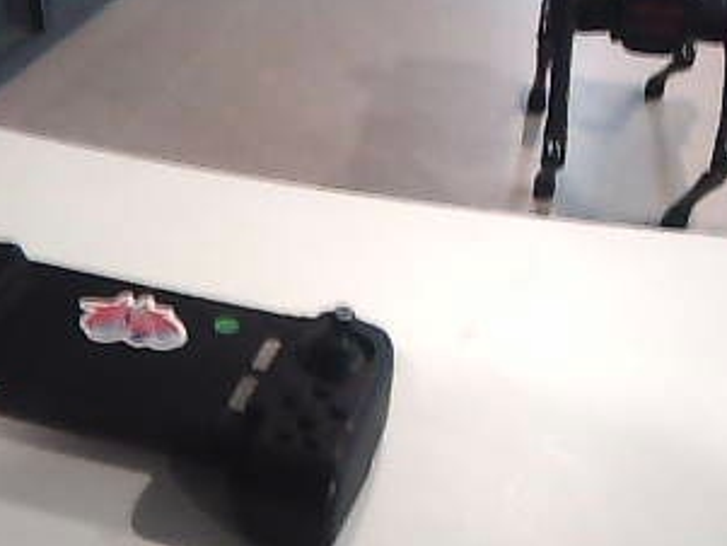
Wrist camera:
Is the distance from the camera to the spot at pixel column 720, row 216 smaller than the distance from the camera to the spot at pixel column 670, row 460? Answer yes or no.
No.
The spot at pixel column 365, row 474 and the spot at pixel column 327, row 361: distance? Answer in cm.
About 4.5 cm.
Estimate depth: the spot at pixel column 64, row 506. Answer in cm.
About 40.2 cm.
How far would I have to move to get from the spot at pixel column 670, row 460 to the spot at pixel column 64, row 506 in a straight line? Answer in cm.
About 23.4 cm.
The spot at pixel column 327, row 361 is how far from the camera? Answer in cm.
About 40.9 cm.
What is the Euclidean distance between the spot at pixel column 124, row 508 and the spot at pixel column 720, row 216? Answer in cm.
About 173.1 cm.
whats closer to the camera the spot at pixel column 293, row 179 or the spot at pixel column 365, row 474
The spot at pixel column 365, row 474.
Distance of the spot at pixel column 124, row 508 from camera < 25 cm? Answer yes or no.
No.
